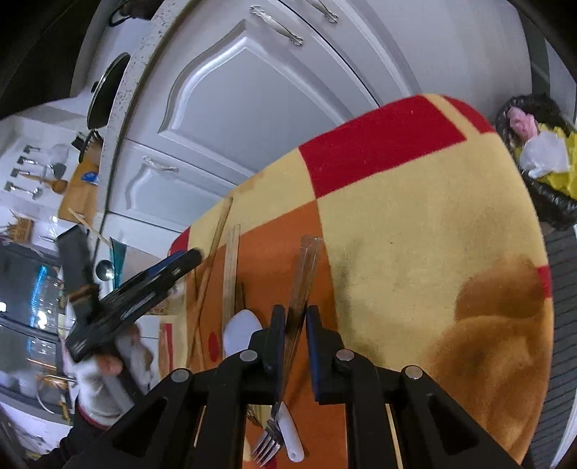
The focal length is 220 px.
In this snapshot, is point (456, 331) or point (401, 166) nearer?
point (456, 331)

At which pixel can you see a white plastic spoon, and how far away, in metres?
[242, 328], 0.185 metres

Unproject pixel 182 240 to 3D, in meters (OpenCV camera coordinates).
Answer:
(-0.211, -0.029, 0.396)

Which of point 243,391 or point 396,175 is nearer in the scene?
point 243,391

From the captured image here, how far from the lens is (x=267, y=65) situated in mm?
278

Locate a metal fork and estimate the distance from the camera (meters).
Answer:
[269, 444], 0.142 meters

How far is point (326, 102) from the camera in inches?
14.28

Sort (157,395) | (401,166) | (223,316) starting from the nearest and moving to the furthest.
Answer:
(157,395), (401,166), (223,316)

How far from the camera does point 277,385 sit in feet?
0.23

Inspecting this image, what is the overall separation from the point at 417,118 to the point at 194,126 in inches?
17.85

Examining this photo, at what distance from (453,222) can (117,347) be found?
0.29 meters

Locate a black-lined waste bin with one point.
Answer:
[541, 159]

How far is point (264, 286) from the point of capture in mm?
196

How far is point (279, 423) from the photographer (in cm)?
14.0

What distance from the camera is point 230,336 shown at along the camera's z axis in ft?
0.63

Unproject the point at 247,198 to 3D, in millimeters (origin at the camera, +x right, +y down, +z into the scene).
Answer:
(-51, -66, 249)

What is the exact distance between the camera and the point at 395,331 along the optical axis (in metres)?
0.11

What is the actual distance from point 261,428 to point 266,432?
0.01 meters

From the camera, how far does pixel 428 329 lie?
0.10 meters

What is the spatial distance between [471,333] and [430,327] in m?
0.02
